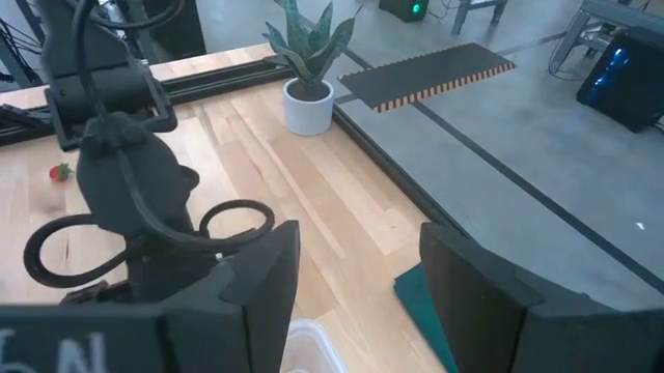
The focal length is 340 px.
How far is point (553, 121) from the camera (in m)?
2.34
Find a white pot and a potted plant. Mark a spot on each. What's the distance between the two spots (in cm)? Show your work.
White pot: pixel (307, 113), depth ≈ 62.5 cm
Potted plant: pixel (312, 48), depth ≈ 56.4 cm
Difference in the image plane ≈ 9.8 cm
Depth difference = 62.5 − 56.4 = 6.1 cm
Distance = √(difference in the image plane² + depth difference²) = √(9.8² + 6.1²) = 11.5 cm
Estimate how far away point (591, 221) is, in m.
1.72
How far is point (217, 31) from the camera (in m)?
3.04
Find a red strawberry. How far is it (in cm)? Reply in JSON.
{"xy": [60, 171], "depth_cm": 53.4}
